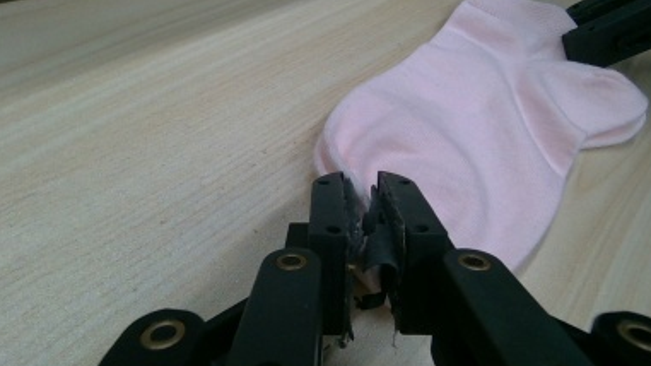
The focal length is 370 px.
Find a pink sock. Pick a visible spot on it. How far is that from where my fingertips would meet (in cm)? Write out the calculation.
Where the fingertips would meet: pixel (361, 207), depth ≈ 11.2 cm
Pink sock: pixel (477, 118), depth ≈ 13.6 cm
Forward = object depth − fingertip depth = 13.6 − 11.2 = 2.4 cm
Right of the fingertips ≈ 4.5 cm
Down from the fingertips ≈ -3.1 cm
Total distance = √(forward² + right² + down²) = √(2.4² + 4.5² + (-3.1)²) = 6.0 cm
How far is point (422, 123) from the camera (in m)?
0.116
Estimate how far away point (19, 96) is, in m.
0.112
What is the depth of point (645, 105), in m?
0.163
